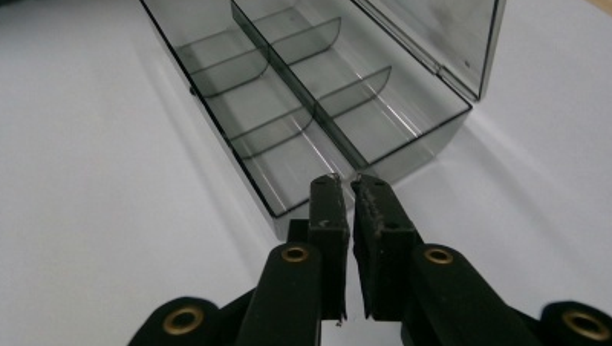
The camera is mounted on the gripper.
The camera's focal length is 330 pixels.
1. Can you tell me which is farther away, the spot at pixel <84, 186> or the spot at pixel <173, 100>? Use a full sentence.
Comparing the spot at pixel <84, 186> with the spot at pixel <173, 100>, the object at greater depth is the spot at pixel <173, 100>.
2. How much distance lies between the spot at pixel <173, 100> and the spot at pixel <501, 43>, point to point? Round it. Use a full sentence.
From the spot at pixel <173, 100> to the spot at pixel <501, 43> it is 26 centimetres.
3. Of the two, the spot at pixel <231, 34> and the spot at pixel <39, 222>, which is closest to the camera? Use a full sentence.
Weighing the spot at pixel <231, 34> against the spot at pixel <39, 222> for camera distance, the nearer is the spot at pixel <39, 222>.
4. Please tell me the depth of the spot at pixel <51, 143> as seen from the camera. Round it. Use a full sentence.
In camera coordinates, the spot at pixel <51, 143> has a depth of 22 centimetres.
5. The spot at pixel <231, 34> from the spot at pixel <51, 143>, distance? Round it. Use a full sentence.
The vector from the spot at pixel <231, 34> to the spot at pixel <51, 143> has a length of 15 centimetres.
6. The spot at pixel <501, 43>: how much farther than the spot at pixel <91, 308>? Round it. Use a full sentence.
The depth of the spot at pixel <501, 43> exceeds that of the spot at pixel <91, 308> by 10 centimetres.
